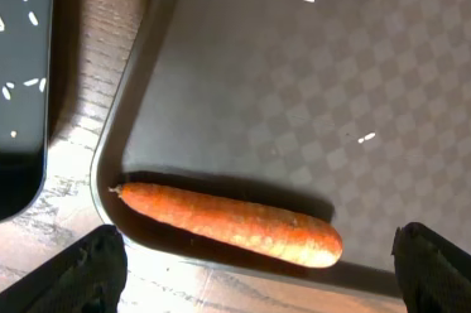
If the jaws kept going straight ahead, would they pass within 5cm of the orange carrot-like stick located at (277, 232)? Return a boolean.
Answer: false
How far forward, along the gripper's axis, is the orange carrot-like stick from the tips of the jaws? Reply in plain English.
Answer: 10.0cm forward.
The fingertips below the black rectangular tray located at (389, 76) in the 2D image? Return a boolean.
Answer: True.
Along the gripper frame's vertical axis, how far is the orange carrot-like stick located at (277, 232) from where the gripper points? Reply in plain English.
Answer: Shift 9.2cm down.
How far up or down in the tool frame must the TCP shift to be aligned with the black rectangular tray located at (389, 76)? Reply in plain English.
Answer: It's 2.4cm down.
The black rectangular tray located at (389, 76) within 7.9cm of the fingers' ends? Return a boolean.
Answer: false
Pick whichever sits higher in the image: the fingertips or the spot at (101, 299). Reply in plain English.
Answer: In the image, the fingertips appear higher than the spot at (101, 299).
